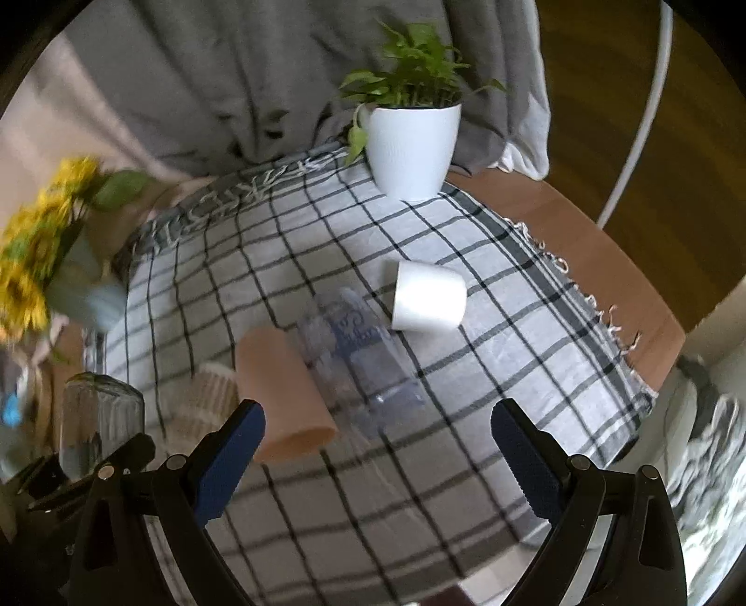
### Return the name of the smaller real object: the white cup or the white plant pot @ <410, 146>.
white cup

### Compared to the checked cloth @ <390, 518>, which way vertically is the white plant pot @ <410, 146> in the image, down or up?
up

### Which direction on screen, down or up, brings the white cup to the green plant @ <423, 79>?
up

### depth check: moving the checked cloth @ <390, 518> to the white plant pot @ <410, 146>, does it go closer to the camera or farther from it?
farther

